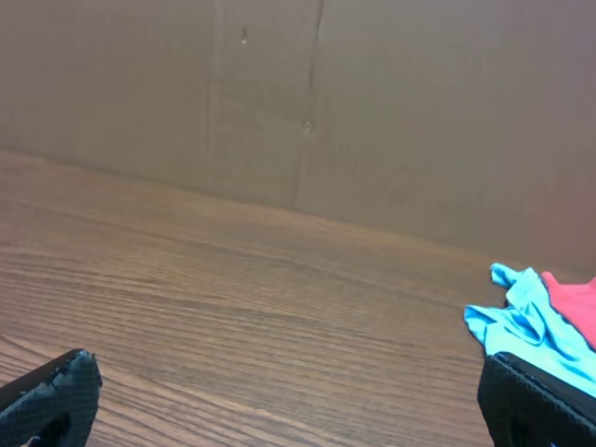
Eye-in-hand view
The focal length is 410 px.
Measure the straight-line distance from the point at (414, 38) to the point at (194, 380). I need it in meters. Answer: 0.473 meters
closer one? the point at (414, 38) / the point at (4, 158) Answer: the point at (414, 38)
Which is the far one, the point at (194, 380) or the point at (1, 289)? Answer: the point at (1, 289)
Compare the point at (410, 366) with the point at (372, 248): which one is closer to the camera? Answer: the point at (410, 366)
Estimate the camera's range to the point at (186, 205). I need it in meters. Answer: 0.611 meters
How long would a straight line from the point at (410, 366) to the point at (372, 248) be? I need it in meters. Answer: 0.222 meters
how far away is the point at (186, 205) from the point at (1, 289)
I need it in meters. Answer: 0.272 meters
